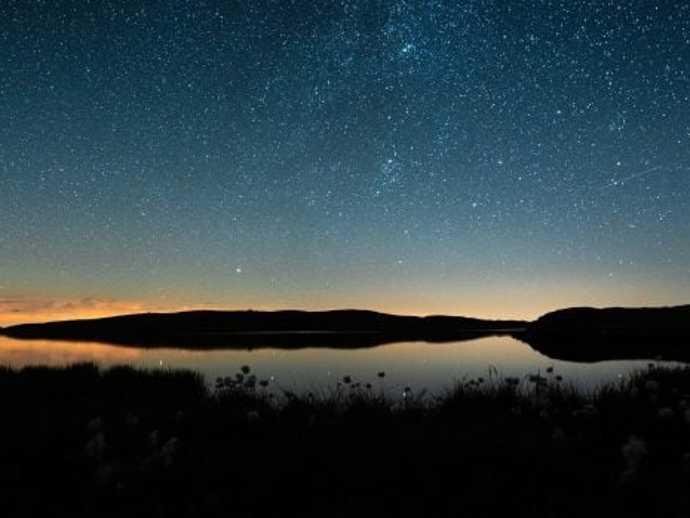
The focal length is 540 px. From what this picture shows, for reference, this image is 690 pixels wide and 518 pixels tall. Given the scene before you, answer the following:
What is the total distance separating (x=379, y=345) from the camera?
163 ft

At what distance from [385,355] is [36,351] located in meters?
24.8

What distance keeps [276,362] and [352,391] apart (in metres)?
17.6

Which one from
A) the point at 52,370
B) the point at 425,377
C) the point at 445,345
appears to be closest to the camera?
the point at 52,370

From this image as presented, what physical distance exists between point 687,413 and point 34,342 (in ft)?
209

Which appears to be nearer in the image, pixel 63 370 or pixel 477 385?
pixel 477 385

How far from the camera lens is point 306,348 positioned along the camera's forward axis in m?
42.5

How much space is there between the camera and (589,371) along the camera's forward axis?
20.8 metres

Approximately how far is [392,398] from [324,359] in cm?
1868

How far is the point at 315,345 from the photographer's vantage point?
1885 inches

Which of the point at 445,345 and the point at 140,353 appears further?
the point at 445,345

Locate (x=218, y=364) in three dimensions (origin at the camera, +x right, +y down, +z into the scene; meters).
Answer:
(-6.02, 5.02, 25.58)

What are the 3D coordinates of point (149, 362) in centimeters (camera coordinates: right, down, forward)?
(-939, 497, 2563)

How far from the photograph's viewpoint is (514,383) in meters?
9.43

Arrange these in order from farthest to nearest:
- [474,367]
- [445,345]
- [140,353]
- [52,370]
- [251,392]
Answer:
[445,345] > [140,353] > [474,367] > [52,370] > [251,392]

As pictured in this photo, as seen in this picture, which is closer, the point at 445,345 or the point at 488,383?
the point at 488,383

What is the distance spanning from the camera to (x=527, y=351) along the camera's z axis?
39579 mm

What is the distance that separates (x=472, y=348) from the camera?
4233cm

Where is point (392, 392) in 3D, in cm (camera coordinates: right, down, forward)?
(120, 336, 1360)

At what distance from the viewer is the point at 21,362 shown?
75.6ft

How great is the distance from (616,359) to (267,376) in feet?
59.3

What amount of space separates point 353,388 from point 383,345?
40314 mm

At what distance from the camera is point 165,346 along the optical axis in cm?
4658
